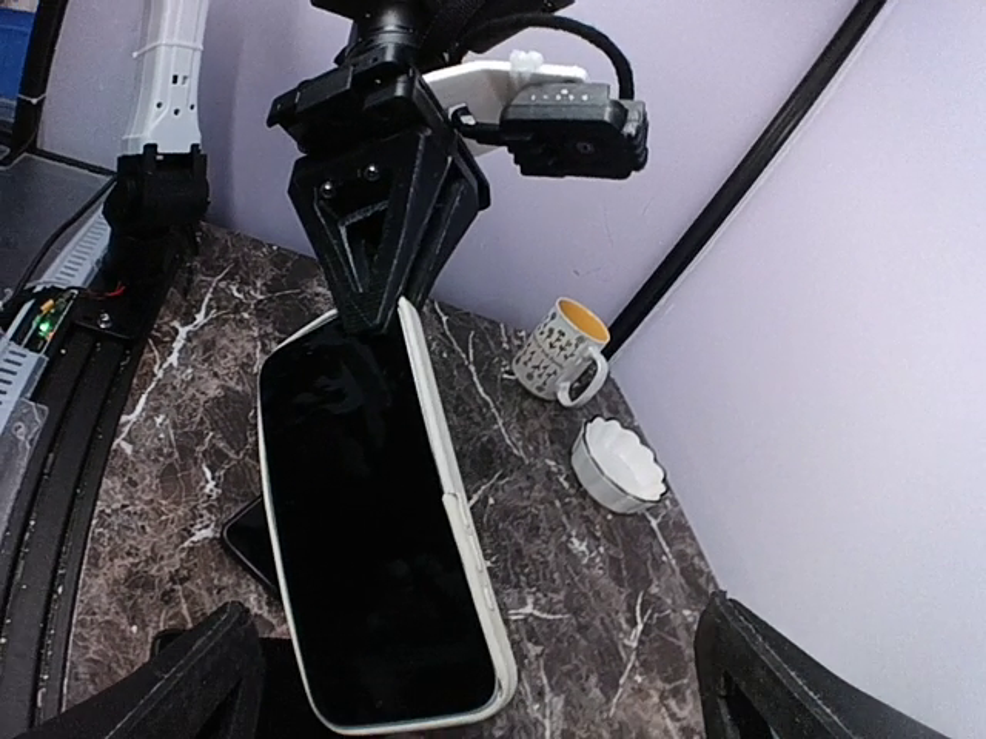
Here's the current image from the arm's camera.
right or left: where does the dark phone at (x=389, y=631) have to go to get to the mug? right
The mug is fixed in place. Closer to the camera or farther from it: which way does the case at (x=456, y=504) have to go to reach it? farther
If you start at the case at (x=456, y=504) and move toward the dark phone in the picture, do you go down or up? down
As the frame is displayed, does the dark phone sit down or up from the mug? down
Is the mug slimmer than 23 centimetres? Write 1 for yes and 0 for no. 1
